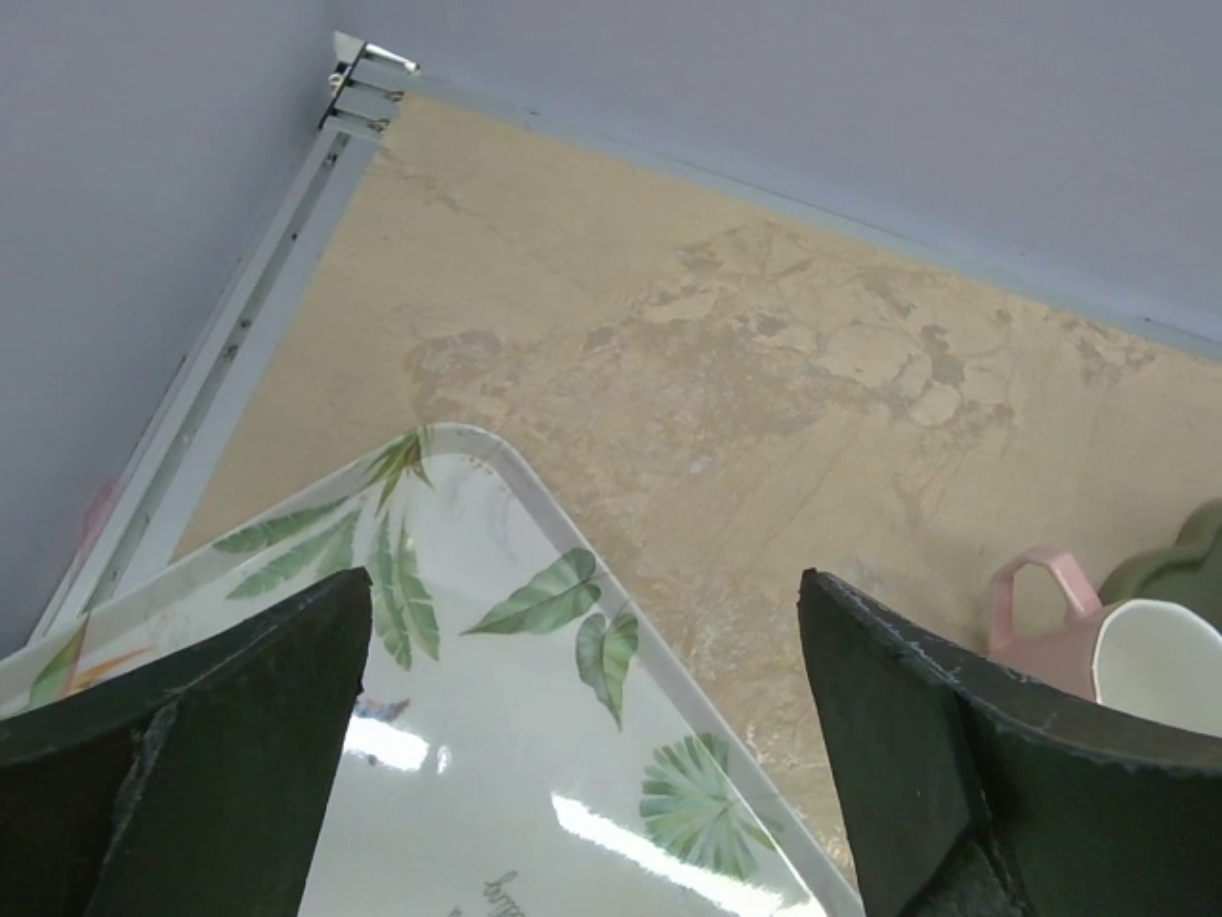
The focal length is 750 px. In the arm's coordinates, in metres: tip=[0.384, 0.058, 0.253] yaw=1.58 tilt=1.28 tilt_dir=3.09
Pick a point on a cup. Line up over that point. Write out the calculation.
Cup: pixel (1138, 658)
Where the gripper would land: (507, 718)
Error right in the image ~ 0.285 m
Error up in the image ~ 0.021 m
Image right, in the arm's axes = (cos(yaw), sin(yaw)) = (cos(1.58), sin(1.58)) = (-0.009, 1.000)
Image up, in the arm's axes = (-sin(yaw), cos(yaw)) = (-1.000, -0.009)
Move = error right * image right + error up * image up = 0.285 * (-0.009, 1.000) + 0.021 * (-1.000, -0.009) = (-0.024, 0.285) m
Goal = tip + move = (0.384, 0.058) + (-0.024, 0.285) = (0.360, 0.343) m
Distance to move = sqrt((-0.024)**2 + 0.285**2) = 0.286 m
Lined up before moving (within 0.02 m)? 0.286 >= 0.02, so no
